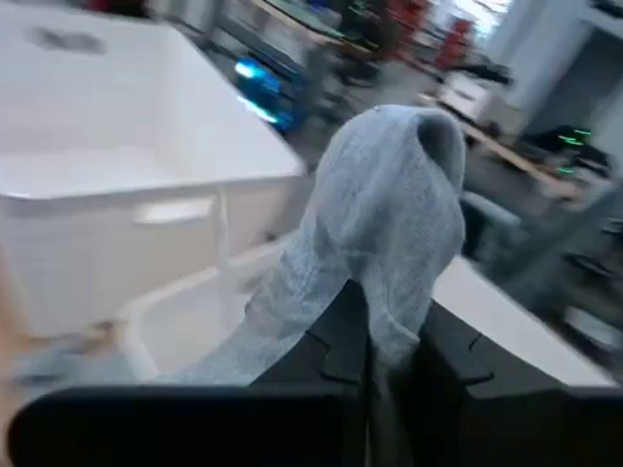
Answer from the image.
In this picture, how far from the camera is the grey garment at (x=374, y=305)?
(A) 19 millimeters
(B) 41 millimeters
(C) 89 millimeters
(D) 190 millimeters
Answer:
C
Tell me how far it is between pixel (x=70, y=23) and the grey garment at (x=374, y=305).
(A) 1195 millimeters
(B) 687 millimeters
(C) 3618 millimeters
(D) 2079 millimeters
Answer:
B
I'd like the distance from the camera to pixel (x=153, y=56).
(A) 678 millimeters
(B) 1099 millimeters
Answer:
A
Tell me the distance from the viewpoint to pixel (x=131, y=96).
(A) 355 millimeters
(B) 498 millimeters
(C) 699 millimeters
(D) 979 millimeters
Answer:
C
